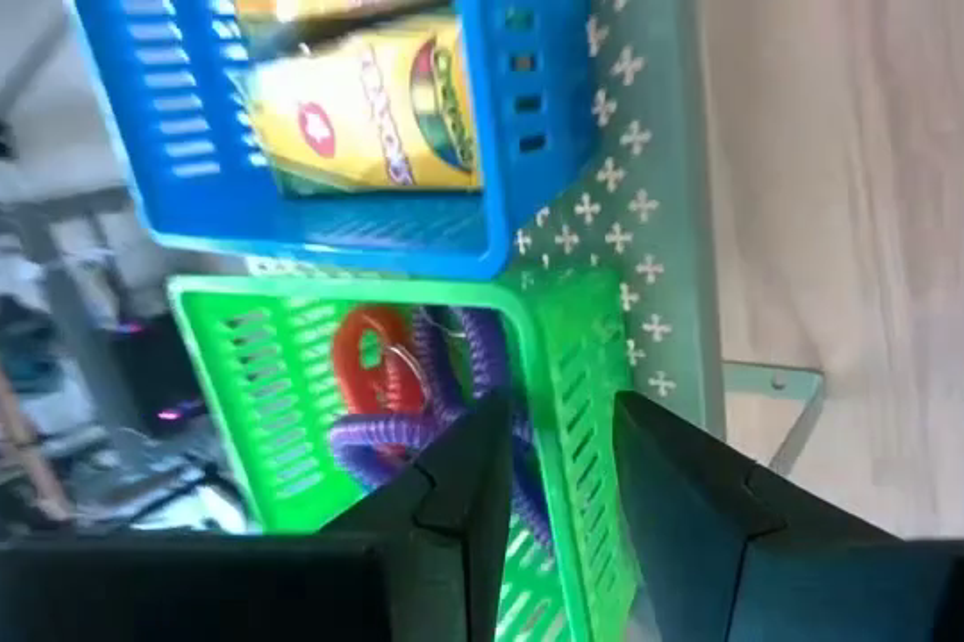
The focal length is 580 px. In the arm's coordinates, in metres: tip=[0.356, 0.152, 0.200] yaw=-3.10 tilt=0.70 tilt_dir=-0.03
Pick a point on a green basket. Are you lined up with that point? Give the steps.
Green basket: pixel (257, 321)
Where the gripper would land if lowered vertically: (587, 410)
Offset right in the image ≈ -0.127 m
Offset up in the image ≈ -0.006 m (measured parallel to the ground, though from here the point appears above the landing spot)
Image right, in the arm's axes = (cos(yaw), sin(yaw)) = (cos(-3.10), sin(-3.10)) = (-0.999, -0.042)
Image up, in the arm's axes = (-sin(yaw), cos(yaw)) = (0.042, -0.999)
Move = offset right × image right + offset up × image up = -0.127 × (-0.999, -0.042) + (-0.006) × (0.042, -0.999) = (0.127, 0.011) m
Goal = tip + move = (0.356, 0.152) + (0.127, 0.011) = (0.483, 0.163) m
Distance to move = √(0.127² + 0.011²) = 0.127 m
Lined up (within 0.02 m)? 0.127 ≥ 0.02, so no
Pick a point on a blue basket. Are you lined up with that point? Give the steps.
Blue basket: pixel (166, 43)
Where the gripper would land if lowered vertically: (587, 410)
Offset right in the image ≈ -0.159 m
Offset up in the image ≈ 0.083 m
Image right, in the arm's axes = (cos(yaw), sin(yaw)) = (cos(-3.10), sin(-3.10)) = (-0.999, -0.042)
Image up, in the arm's axes = (-sin(yaw), cos(yaw)) = (0.042, -0.999)
Move = offset right × image right + offset up × image up = -0.159 × (-0.999, -0.042) + 0.083 × (0.042, -0.999) = (0.162, -0.076) m
Goal = tip + move = (0.356, 0.152) + (0.162, -0.076) = (0.518, 0.076) m
Distance to move = √(0.162² + (-0.076)²) = 0.179 m
Lined up (within 0.02 m)? 0.179 ≥ 0.02, so no
